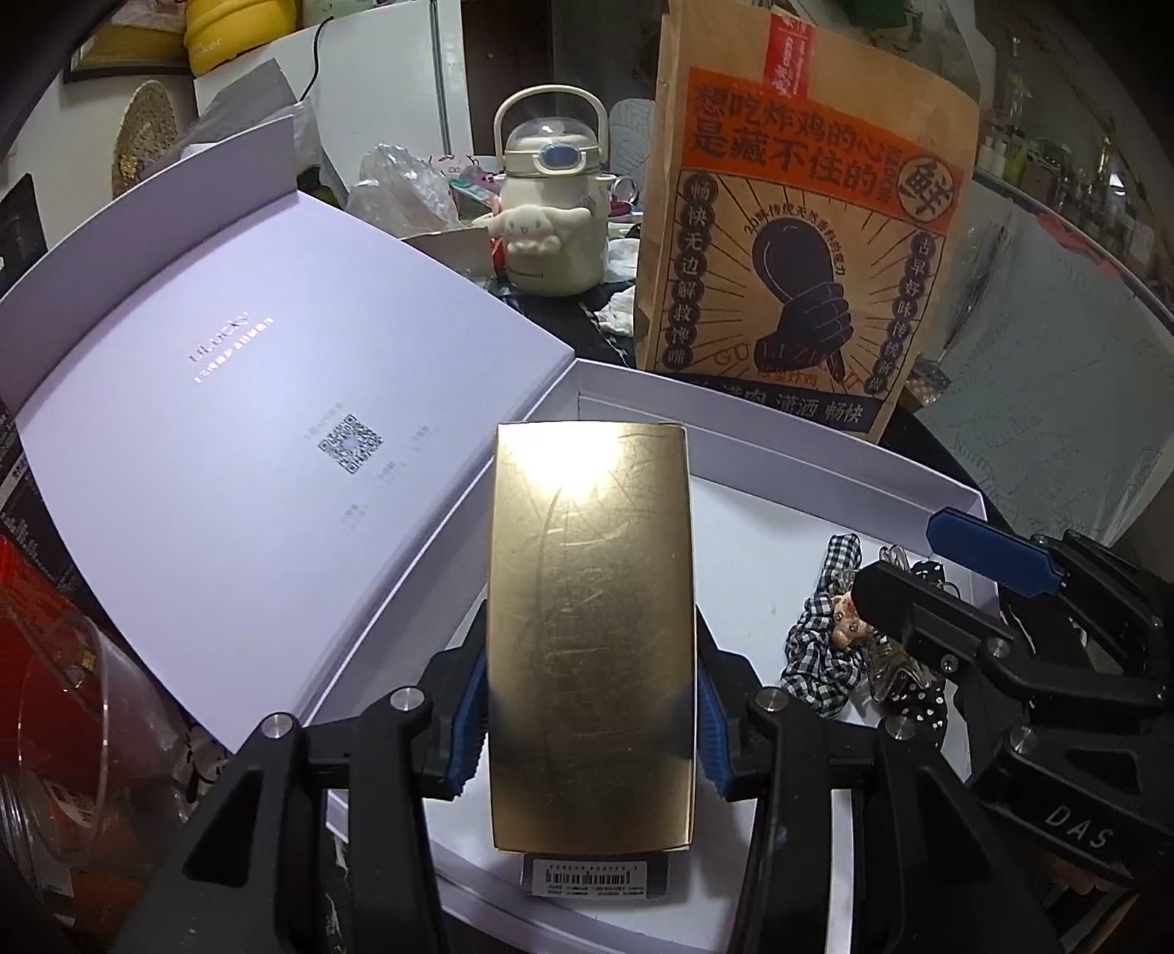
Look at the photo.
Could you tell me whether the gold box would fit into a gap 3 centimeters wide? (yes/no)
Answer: no
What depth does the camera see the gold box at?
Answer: about 8.6 centimeters
